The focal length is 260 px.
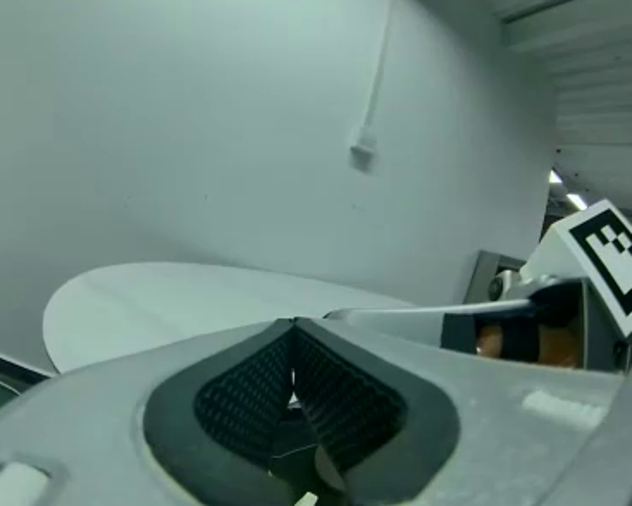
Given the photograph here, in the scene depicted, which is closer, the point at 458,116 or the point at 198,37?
the point at 198,37

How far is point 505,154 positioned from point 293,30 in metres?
1.56

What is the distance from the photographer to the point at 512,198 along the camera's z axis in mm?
1596

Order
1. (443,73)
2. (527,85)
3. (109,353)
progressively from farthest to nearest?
1. (527,85)
2. (443,73)
3. (109,353)

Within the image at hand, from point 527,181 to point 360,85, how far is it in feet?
5.45

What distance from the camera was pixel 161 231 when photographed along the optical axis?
0.79m

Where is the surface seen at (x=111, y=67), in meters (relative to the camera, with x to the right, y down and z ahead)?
(-0.674, -0.568, 0.558)

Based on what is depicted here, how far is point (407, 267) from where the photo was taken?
50.47 inches

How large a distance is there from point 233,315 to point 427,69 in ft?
4.49

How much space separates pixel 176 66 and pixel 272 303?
83.2 cm

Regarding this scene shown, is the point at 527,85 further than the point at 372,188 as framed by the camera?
Yes

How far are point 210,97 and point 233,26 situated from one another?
287 millimetres

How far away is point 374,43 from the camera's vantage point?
88.8cm

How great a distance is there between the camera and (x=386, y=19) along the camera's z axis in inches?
34.45

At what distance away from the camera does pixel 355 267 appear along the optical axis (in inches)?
45.17

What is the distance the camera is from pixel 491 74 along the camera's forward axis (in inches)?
49.11

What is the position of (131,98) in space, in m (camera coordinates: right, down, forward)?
(-0.600, -0.470, 0.622)

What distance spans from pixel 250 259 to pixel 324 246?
0.30m

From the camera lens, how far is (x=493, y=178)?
1441mm

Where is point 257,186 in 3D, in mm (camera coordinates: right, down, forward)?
(-207, -230, 877)

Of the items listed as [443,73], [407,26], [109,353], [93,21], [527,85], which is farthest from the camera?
[527,85]

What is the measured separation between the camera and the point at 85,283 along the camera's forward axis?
18.99 inches

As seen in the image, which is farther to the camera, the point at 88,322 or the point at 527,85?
the point at 527,85
